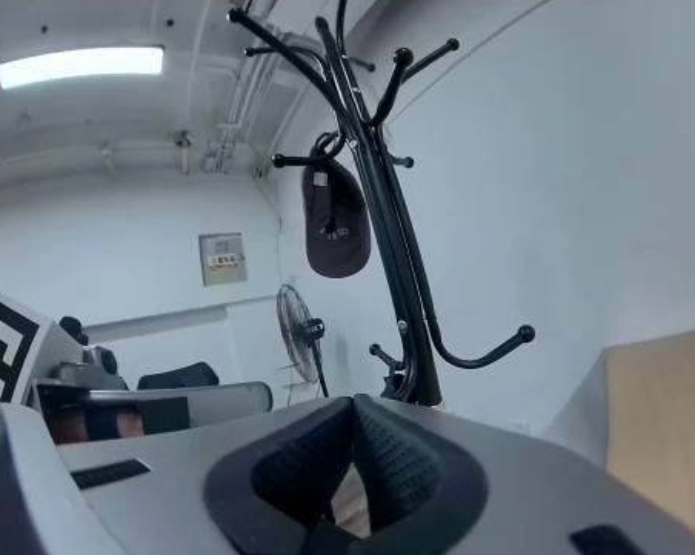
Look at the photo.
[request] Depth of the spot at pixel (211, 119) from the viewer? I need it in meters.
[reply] ~1.89 m
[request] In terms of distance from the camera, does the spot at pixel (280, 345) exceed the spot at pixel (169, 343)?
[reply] Yes
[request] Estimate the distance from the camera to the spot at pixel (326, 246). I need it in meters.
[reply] ~0.49 m
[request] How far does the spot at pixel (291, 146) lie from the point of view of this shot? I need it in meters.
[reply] ~2.33 m
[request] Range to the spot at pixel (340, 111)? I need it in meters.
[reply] ~0.30 m
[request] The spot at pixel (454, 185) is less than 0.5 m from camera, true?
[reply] No
